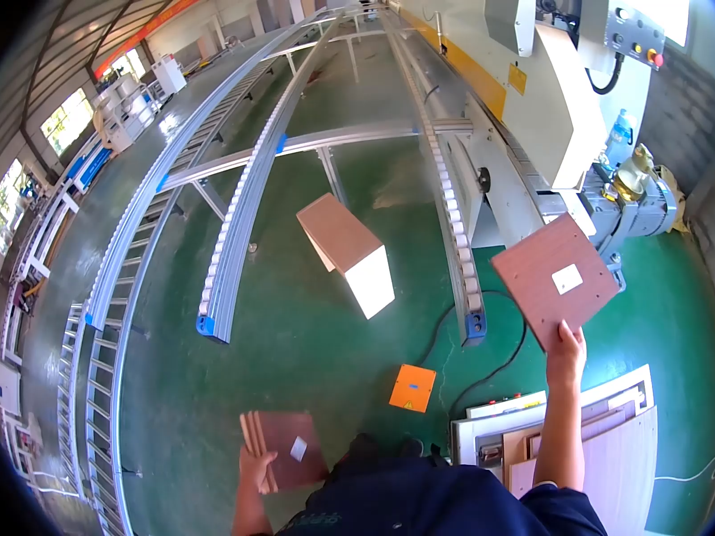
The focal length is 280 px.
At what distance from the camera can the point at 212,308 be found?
671 millimetres

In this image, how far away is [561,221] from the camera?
43.8 cm

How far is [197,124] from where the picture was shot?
1.58 m

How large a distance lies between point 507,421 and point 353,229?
949mm

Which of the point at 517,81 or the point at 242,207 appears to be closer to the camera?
the point at 517,81

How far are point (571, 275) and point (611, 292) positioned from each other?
0.372ft

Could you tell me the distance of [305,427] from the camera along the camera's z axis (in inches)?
27.34

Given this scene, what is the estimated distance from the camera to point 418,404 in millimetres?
1203

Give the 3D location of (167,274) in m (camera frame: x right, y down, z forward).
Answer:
(-1.785, 0.073, 2.118)

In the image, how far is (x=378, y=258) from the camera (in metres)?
1.13

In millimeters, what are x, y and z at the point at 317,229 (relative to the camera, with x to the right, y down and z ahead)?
(-187, -174, 1250)

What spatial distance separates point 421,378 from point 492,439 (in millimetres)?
720

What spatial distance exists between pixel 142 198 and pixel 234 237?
1008 mm

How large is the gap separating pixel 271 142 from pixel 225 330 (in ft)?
2.73

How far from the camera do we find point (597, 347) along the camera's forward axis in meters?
1.22

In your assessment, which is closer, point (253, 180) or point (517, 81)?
point (517, 81)

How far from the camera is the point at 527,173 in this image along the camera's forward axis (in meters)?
0.68

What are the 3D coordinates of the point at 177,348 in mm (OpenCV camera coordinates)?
(-1401, 623, 1715)

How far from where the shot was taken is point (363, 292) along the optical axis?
122.2cm

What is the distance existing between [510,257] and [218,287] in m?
0.73
